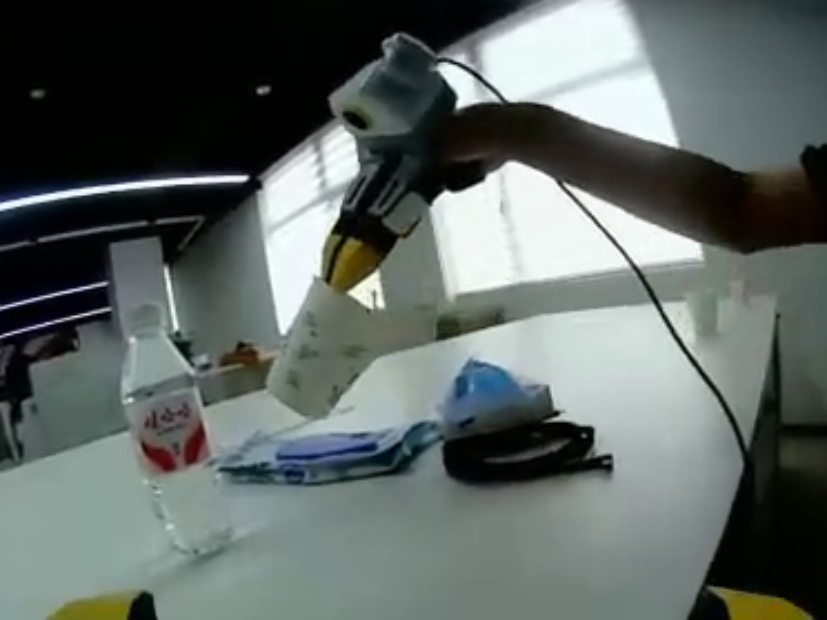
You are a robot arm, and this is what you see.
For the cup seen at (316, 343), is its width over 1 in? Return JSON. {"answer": true}
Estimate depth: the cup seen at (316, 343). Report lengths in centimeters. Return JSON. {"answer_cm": 30.9}
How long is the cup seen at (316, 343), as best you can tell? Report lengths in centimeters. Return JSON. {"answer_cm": 8.7}
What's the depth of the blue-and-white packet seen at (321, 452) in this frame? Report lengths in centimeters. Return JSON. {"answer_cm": 44.2}
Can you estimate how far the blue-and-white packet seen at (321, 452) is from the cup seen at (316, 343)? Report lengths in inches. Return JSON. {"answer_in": 6.6}
